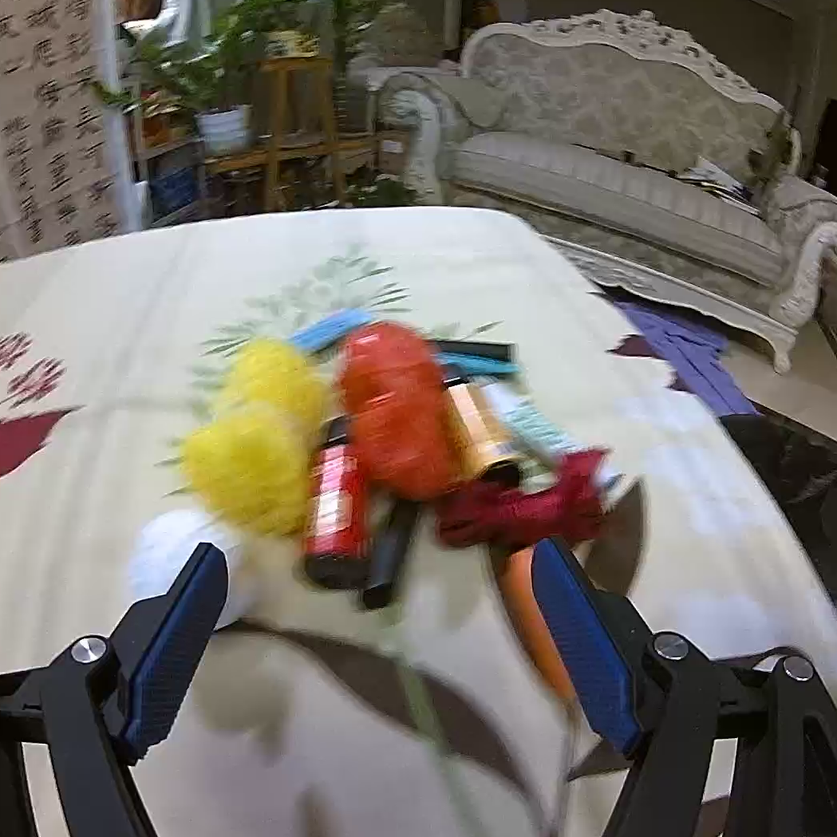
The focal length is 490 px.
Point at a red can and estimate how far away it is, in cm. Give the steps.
Position in the image: (337, 500)
Endpoints: (310, 500), (365, 504)
Apparent span = √((365 − 310)² + (504 − 500)²) = 55 px
True span ≈ 2.0 cm
Distance = focal length × true span ÷ apparent span = 490 × 2.0 ÷ 55 = 17.8 cm
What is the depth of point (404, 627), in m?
0.159
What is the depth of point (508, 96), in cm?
182.6
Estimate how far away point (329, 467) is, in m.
0.184
